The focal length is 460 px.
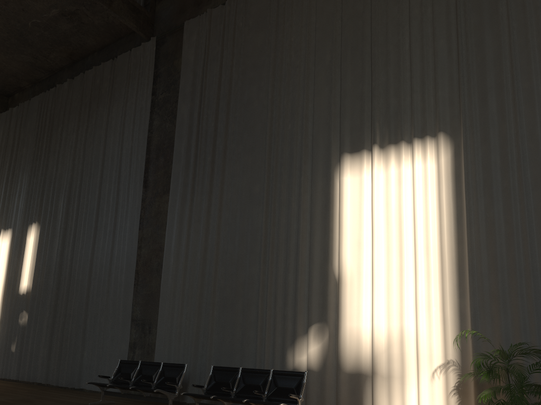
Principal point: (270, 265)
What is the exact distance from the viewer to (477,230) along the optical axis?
6461mm

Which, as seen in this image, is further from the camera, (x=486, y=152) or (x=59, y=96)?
(x=59, y=96)

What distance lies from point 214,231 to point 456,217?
454 cm

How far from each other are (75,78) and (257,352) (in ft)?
33.6

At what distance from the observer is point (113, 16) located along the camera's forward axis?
38.8 feet

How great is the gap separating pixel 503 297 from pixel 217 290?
4985 mm

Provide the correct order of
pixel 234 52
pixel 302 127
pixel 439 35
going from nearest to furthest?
pixel 439 35 → pixel 302 127 → pixel 234 52

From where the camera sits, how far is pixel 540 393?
5.05 metres

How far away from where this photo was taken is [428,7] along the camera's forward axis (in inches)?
295

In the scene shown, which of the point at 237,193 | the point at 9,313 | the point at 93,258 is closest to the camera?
the point at 237,193

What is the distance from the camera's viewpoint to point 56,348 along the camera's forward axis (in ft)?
37.9

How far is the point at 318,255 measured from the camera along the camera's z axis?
7.81 m

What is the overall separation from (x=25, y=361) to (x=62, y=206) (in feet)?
13.8

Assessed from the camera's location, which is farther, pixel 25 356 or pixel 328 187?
pixel 25 356

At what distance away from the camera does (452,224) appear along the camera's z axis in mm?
6681

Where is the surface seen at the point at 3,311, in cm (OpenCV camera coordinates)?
(-768, 135, 1337)

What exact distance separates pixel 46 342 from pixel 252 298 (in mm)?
6535

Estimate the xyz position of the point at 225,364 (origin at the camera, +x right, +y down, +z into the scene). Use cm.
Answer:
(-82, 183, 851)

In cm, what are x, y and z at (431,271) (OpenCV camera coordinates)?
(232, 9, 670)

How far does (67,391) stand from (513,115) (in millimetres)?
10548

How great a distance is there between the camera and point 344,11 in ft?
27.5

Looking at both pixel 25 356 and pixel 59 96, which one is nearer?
pixel 25 356

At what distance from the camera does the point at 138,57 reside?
11.8m
